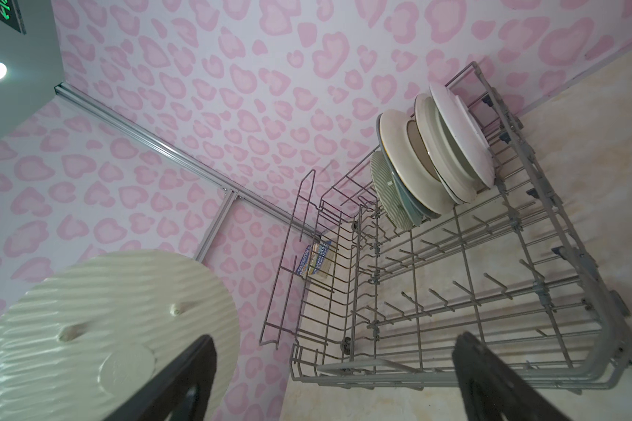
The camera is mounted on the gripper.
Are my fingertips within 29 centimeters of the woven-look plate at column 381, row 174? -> no
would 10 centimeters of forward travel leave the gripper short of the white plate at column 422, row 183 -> yes
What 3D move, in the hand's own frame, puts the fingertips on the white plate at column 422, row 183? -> Measured from the fingertips in the tool frame, the white plate at column 422, row 183 lies 15.4 centimeters to the right, 6.0 centimeters down and 31.6 centimeters forward.
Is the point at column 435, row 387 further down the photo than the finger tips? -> Yes.
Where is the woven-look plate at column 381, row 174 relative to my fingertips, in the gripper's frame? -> It's 10.1 centimeters to the right, 7.2 centimeters down and 39.2 centimeters forward in the gripper's frame.
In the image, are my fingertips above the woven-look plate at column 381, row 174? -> No.
